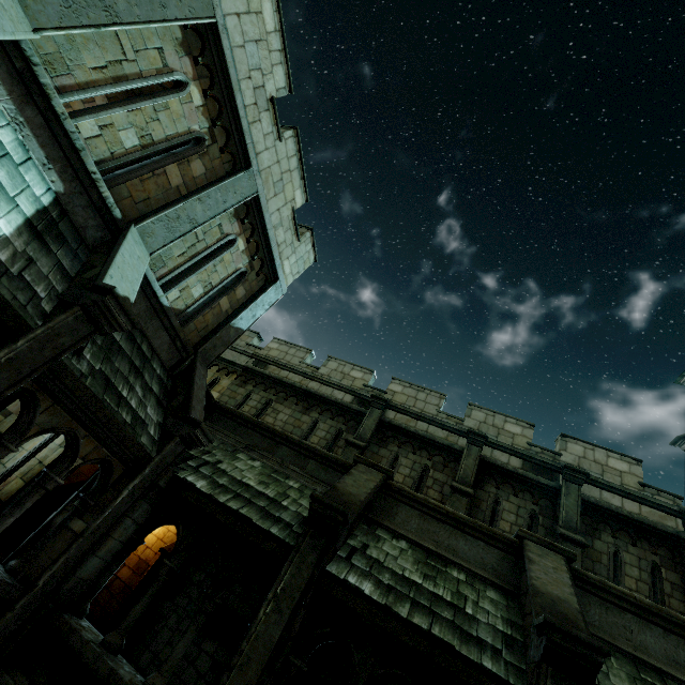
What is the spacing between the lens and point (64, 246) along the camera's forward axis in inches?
200

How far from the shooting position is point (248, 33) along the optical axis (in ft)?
23.7

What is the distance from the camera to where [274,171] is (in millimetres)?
9023

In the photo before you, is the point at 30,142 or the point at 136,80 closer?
the point at 30,142

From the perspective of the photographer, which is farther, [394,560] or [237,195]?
[237,195]

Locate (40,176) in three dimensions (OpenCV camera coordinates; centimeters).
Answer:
(-430, -237, 487)

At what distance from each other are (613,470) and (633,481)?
0.50 meters

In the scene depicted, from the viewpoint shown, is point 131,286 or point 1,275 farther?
point 131,286

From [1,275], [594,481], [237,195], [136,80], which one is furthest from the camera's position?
[594,481]

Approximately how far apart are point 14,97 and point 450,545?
9.97 meters

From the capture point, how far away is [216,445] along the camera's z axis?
8.17 meters

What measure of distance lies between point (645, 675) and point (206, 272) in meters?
10.6

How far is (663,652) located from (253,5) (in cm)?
1389

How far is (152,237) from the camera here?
6551 mm

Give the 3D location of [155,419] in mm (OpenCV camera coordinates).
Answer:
(-3704, 1518, 6793)

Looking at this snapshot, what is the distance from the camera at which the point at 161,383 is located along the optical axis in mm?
7316

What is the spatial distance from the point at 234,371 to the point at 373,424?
21.8ft

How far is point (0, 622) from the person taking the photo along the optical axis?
475 cm

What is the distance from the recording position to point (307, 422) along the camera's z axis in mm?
12852

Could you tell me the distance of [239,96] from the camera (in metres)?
7.39

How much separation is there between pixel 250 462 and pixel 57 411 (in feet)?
12.8

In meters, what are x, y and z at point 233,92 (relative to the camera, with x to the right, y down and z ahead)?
(-2.30, -5.29, 7.25)

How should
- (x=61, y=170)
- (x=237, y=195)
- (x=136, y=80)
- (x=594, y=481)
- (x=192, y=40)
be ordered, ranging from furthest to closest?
(x=594, y=481)
(x=237, y=195)
(x=192, y=40)
(x=136, y=80)
(x=61, y=170)
